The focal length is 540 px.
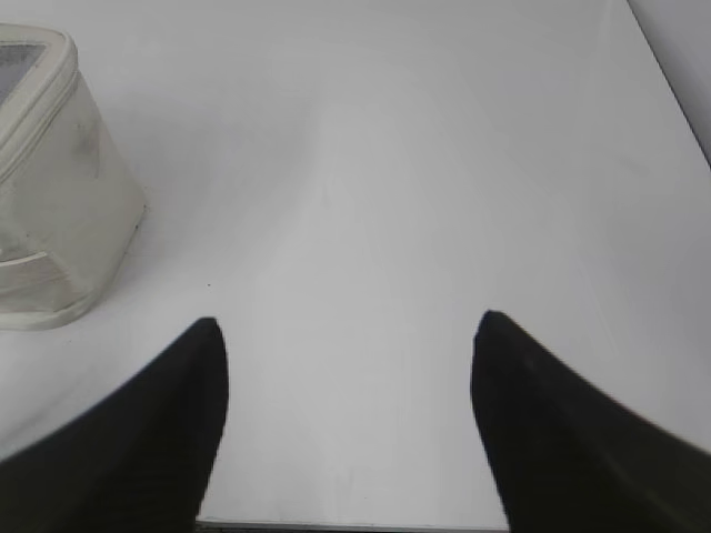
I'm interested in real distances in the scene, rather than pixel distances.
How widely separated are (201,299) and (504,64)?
0.368m

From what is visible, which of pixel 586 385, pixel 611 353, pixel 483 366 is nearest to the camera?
pixel 586 385

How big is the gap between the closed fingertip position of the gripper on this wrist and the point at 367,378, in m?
0.235

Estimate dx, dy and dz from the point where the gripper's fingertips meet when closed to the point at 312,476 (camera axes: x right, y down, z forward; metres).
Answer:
(-0.025, 0.107, 0.192)

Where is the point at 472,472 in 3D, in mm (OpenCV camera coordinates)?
(66, 131, 316)

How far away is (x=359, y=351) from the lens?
0.359 m

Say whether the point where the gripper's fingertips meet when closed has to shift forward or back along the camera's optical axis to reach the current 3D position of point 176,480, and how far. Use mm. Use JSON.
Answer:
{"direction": "back", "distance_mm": 31}

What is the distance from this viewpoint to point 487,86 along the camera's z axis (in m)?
0.521

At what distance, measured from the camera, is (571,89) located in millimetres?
519

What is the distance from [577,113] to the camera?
499 millimetres

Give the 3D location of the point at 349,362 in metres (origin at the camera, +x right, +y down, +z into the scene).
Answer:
(-0.006, 0.076, 0.354)

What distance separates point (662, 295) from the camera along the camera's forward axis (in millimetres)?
387

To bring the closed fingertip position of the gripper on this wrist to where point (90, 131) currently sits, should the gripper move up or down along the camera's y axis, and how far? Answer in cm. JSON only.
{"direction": "up", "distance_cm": 9.7}

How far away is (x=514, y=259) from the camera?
0.404 metres

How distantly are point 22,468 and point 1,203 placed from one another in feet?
0.843

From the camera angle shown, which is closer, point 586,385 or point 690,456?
point 690,456

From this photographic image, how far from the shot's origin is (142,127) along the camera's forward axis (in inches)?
18.98

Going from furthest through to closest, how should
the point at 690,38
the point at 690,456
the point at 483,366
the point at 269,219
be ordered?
the point at 690,38, the point at 269,219, the point at 483,366, the point at 690,456

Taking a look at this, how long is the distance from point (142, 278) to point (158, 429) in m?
0.333

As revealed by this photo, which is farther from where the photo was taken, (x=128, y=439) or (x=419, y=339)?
(x=419, y=339)

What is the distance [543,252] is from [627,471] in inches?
14.13

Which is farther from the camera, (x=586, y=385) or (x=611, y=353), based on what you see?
(x=611, y=353)

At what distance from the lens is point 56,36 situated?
32.3cm

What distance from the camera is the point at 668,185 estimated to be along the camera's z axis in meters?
0.448

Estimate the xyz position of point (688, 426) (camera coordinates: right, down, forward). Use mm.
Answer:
(201, 110, 334)

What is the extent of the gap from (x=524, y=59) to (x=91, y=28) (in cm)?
44.3
